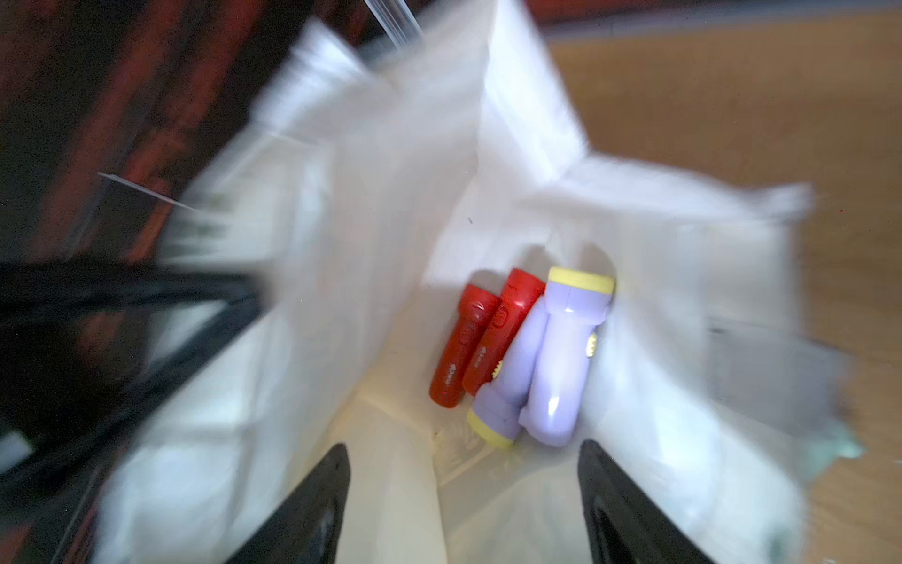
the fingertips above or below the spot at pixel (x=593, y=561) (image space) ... above
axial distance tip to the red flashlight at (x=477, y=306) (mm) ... 206
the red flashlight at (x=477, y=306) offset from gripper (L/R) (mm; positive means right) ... 19
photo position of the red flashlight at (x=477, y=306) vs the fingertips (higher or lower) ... higher
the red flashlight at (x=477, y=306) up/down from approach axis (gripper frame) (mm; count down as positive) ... 72
